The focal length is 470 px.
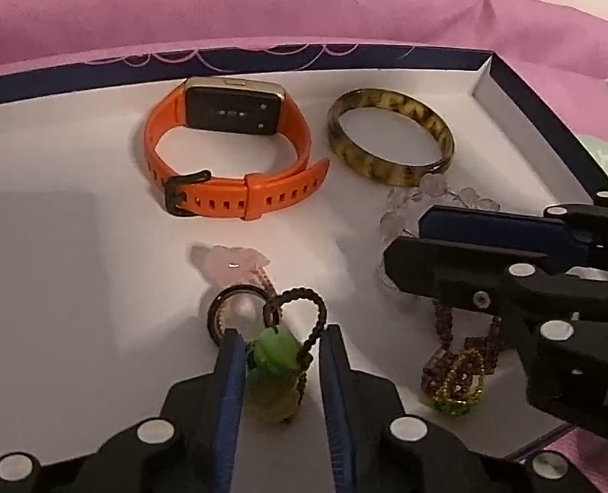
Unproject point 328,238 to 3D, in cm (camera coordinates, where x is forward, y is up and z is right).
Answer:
(17.2, 0.3, 0.9)

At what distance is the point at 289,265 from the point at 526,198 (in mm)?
126

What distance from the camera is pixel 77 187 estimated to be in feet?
0.536

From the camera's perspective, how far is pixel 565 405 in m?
0.080

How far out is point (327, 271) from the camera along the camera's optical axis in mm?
163

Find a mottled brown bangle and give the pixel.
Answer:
(390, 136)

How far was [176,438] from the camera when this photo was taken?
0.248 ft

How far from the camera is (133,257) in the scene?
0.496 feet

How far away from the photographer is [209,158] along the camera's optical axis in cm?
18.4

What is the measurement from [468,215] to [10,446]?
0.159 m

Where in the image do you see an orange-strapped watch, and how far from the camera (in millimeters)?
[230, 159], 186 millimeters

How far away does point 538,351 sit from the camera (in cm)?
8.5

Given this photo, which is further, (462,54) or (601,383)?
(462,54)

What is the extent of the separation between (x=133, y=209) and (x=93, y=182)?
0.022 m

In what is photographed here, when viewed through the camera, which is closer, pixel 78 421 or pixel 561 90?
pixel 78 421

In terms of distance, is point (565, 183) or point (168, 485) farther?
point (565, 183)

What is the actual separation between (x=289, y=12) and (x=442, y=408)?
22.7 cm

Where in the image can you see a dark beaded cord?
[322, 317]

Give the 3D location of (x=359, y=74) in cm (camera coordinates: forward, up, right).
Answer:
(22.1, 8.5, 2.8)

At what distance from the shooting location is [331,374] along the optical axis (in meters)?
0.101
